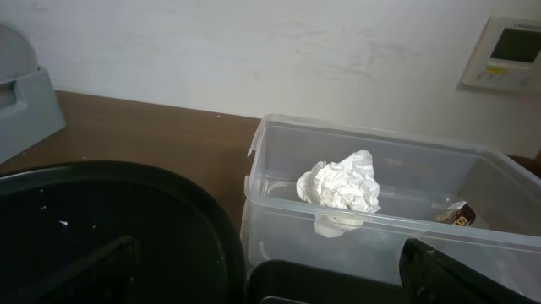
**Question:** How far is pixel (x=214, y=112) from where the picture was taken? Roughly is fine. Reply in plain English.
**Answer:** Pixel (x=214, y=112) is at a depth of 63 centimetres.

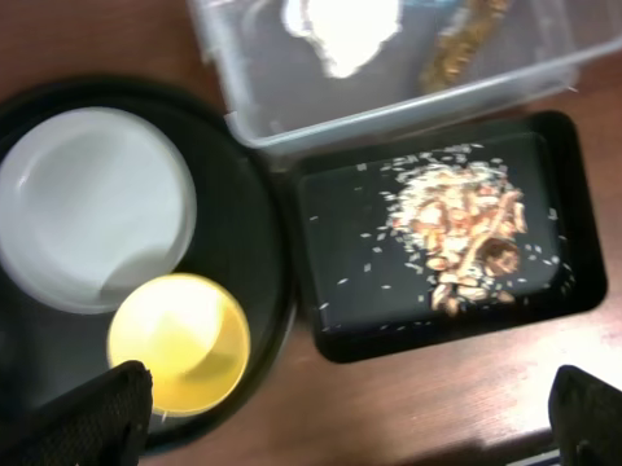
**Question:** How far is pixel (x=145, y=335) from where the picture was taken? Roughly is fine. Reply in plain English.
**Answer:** Pixel (x=145, y=335) is at a depth of 40 centimetres.

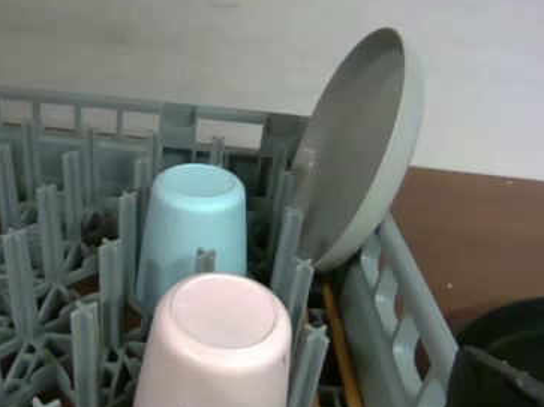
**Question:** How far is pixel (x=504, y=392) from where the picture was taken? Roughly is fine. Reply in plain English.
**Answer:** Pixel (x=504, y=392) is at a depth of 8 centimetres.

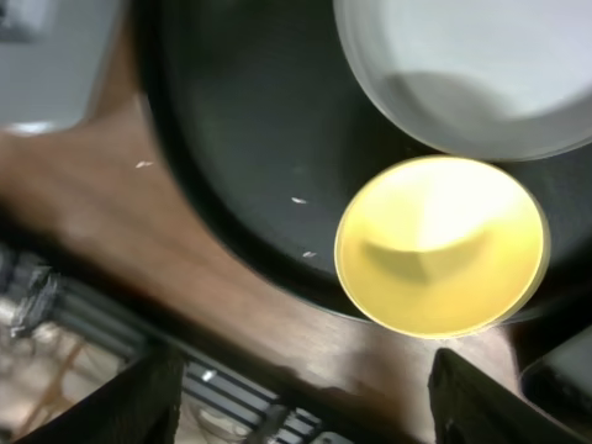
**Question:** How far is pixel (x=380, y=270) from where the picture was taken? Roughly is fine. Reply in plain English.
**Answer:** Pixel (x=380, y=270) is at a depth of 28 centimetres.

